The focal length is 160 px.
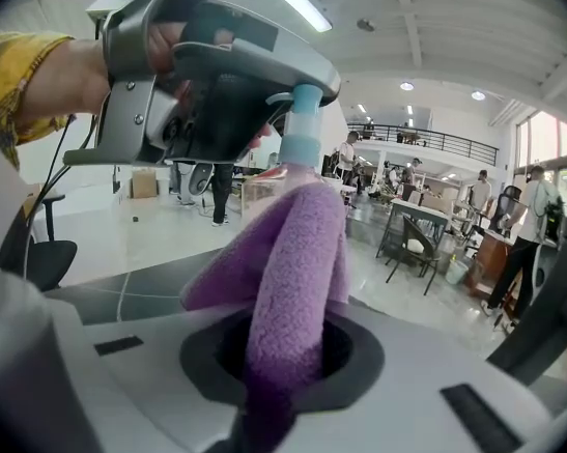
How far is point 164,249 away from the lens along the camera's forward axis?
1.500 m

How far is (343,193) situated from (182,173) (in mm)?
2955

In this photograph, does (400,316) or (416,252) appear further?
(416,252)

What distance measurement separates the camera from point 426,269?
1.417 m

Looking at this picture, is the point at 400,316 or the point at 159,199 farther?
the point at 159,199

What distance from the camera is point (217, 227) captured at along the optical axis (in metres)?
2.228

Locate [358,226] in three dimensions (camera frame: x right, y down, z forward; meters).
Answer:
(1.185, 0.008, 2.351)

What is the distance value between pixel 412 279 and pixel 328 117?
2.816 metres

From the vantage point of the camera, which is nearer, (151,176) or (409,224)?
(409,224)

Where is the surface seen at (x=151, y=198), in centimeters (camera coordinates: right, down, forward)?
(-335.0, -67.3, 326.7)

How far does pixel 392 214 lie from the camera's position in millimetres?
1688

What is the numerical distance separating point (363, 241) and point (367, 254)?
0.440 m

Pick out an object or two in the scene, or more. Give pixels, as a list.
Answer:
- purple fleece cloth (291, 262)

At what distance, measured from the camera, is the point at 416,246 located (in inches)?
49.08

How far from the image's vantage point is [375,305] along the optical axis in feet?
3.615

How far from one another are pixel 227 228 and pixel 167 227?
2.950 ft

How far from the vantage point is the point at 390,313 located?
100.8cm

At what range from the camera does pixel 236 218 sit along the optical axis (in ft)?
8.741
